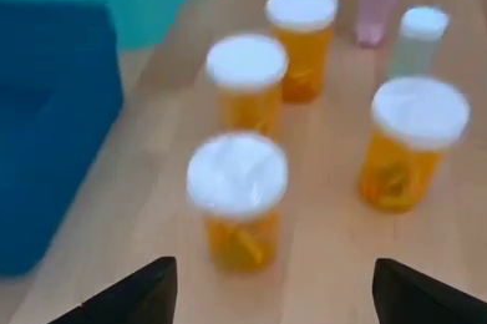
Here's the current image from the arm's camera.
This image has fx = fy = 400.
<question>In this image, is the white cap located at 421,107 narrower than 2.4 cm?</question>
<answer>no</answer>
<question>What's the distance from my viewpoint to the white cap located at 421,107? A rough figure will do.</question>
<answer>20 cm</answer>
